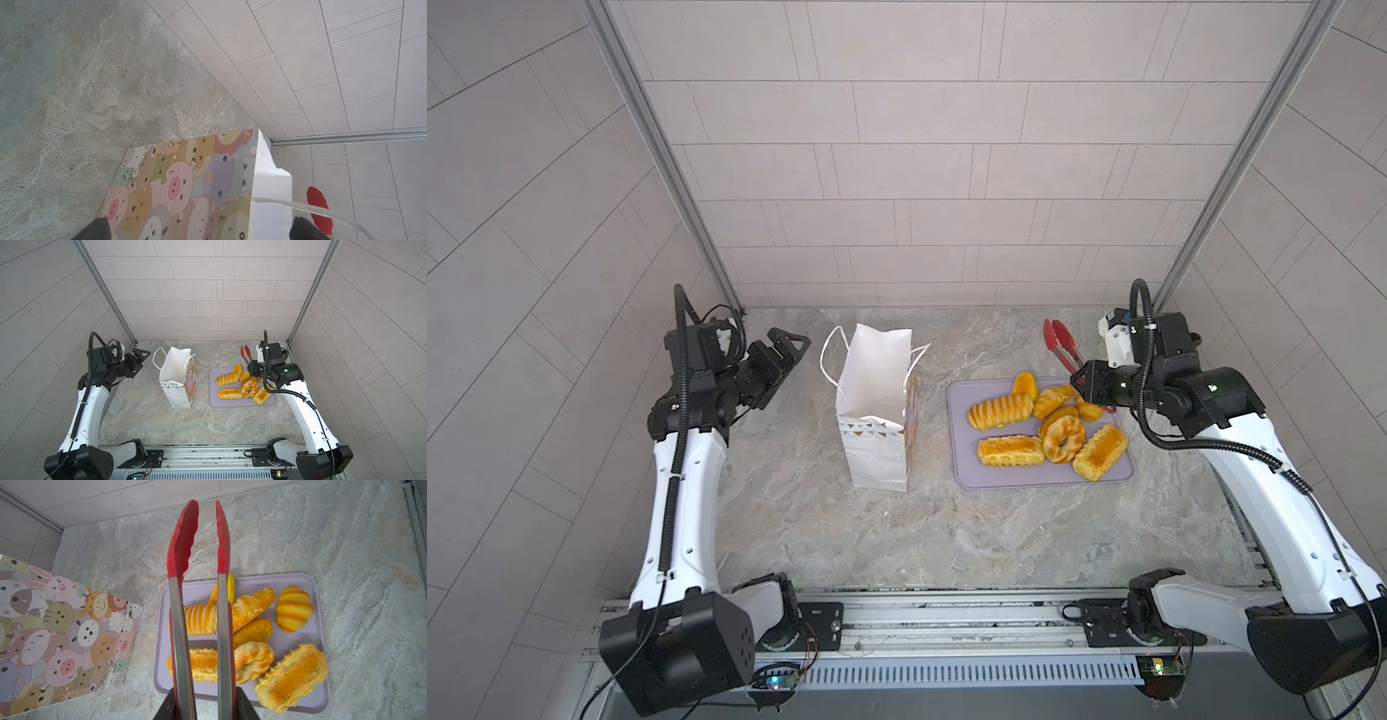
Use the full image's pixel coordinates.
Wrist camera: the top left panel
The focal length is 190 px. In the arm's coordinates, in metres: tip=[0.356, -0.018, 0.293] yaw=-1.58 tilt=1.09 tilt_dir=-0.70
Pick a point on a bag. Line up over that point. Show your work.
Bag: pixel (173, 187)
Where the gripper would land: (36, 196)
Error right in the picture: about 0.100 m
Error up in the picture: about 0.012 m
Picture right, in the arm's axes = (cos(yaw), sin(yaw)) = (cos(-1.58), sin(-1.58)) = (-0.009, -1.000)
Picture up, in the arm's axes = (-sin(yaw), cos(yaw)) = (1.000, -0.009)
Move = error right * picture right + error up * picture up = 0.100 * (-0.009, -1.000) + 0.012 * (1.000, -0.009) = (0.011, -0.100) m
Goal = tip + move = (0.356, -0.018) + (0.011, -0.100) = (0.367, -0.118) m
Distance to move = sqrt(0.011^2 + (-0.100)^2) = 0.101 m
Already lined up (within 0.02 m)? 0.101 >= 0.02, so no
